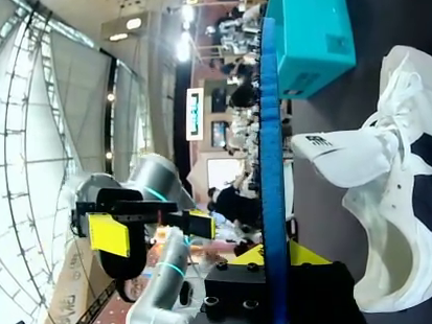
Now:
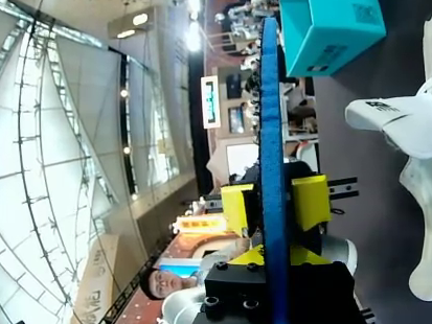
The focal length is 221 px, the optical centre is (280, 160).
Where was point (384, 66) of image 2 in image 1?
[352, 94]
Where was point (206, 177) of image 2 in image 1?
[186, 189]
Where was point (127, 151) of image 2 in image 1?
[109, 156]
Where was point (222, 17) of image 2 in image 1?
[213, 30]
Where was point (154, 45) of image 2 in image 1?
[144, 51]
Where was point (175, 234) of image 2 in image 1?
[151, 244]
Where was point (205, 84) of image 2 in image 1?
[191, 95]
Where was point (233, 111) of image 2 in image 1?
[217, 124]
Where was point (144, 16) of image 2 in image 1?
[138, 20]
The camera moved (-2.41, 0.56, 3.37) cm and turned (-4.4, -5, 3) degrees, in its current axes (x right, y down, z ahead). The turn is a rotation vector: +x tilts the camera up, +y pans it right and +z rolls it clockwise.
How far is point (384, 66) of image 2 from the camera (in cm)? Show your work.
Same point in image 1: (352, 94)
Lens distortion: too large to triangulate
Depth ≈ 35.5 cm
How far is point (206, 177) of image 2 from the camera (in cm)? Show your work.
Same point in image 1: (186, 189)
Lens distortion: too large to triangulate
Depth ≈ 673.2 cm
